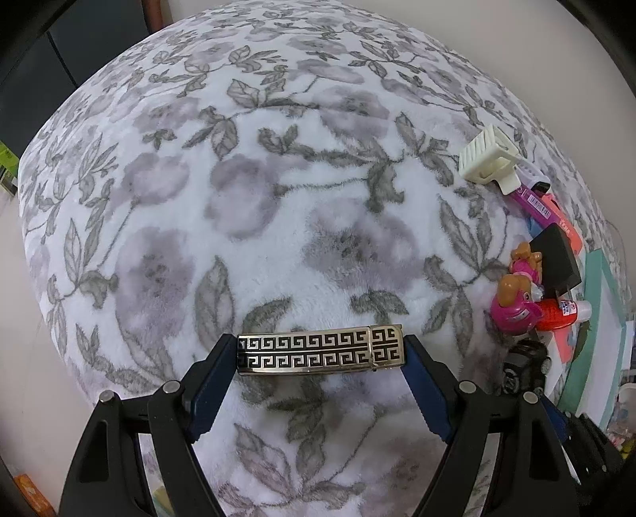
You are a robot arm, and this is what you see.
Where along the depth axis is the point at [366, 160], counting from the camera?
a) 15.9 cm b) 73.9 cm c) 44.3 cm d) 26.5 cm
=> a
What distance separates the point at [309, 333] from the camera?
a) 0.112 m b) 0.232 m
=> a
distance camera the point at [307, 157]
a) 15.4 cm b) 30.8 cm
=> a
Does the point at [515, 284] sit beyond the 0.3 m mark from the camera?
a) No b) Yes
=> a
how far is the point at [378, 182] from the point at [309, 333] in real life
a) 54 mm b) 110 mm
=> b
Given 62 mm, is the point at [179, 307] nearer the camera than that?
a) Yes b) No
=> b
